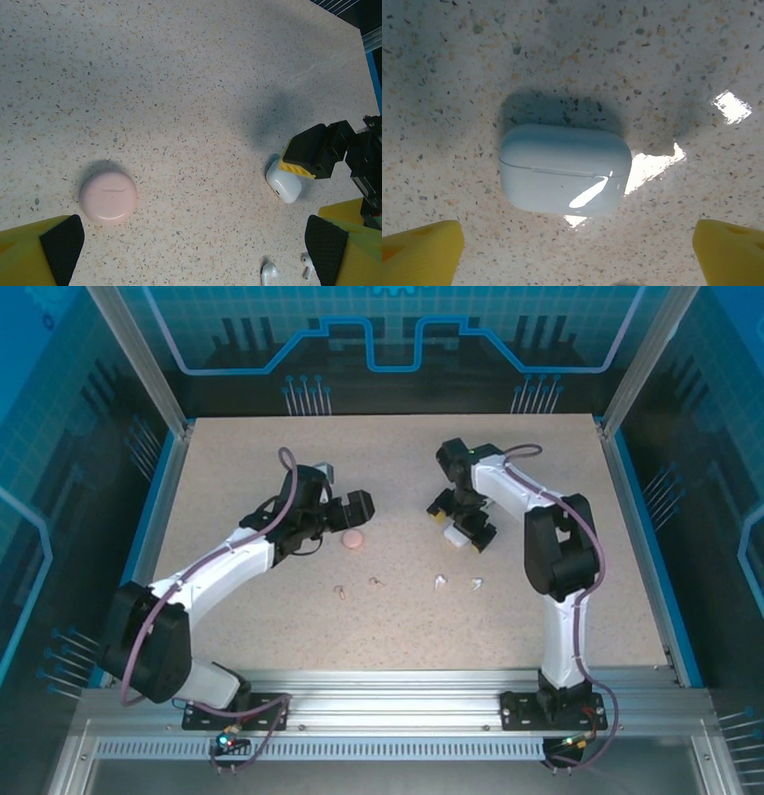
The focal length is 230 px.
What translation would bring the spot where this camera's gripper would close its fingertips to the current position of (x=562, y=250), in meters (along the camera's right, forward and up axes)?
(-0.009, 0.057, -0.034)

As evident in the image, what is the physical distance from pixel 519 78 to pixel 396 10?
0.054 metres

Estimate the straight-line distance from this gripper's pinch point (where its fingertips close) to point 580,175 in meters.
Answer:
0.023

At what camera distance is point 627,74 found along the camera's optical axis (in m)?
0.101

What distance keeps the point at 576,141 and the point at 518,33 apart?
0.050 meters

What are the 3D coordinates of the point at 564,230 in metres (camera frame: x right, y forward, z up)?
(-0.006, 0.142, -0.052)

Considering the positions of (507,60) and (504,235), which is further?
(504,235)

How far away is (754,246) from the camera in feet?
0.225

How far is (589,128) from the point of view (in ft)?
0.368

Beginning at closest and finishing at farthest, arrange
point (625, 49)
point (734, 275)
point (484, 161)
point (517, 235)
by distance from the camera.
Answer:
point (734, 275), point (625, 49), point (484, 161), point (517, 235)

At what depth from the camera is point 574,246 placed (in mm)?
147

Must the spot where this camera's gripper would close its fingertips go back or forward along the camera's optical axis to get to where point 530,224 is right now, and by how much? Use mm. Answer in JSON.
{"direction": "forward", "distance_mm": 48}

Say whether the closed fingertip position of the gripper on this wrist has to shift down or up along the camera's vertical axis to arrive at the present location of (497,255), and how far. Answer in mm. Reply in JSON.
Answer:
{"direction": "down", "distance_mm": 39}

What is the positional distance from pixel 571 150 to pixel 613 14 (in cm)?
5.7

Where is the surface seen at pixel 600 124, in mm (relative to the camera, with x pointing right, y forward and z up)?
(13, 111, 10)

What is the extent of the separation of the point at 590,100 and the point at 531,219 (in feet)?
0.259

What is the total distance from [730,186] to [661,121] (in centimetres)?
5.6

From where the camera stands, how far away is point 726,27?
0.299ft

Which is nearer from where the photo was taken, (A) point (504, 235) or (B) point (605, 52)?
(B) point (605, 52)

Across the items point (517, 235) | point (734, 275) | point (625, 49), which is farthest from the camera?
point (517, 235)

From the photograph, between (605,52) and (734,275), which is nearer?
(734,275)

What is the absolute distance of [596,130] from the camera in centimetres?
10.8

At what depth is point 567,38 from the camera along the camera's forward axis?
0.313 feet

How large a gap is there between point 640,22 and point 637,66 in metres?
0.017

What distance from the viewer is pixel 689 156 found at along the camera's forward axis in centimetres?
11.7

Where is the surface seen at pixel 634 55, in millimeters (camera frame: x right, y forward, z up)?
(25, 97, 38)

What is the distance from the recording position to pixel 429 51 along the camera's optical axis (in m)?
0.099
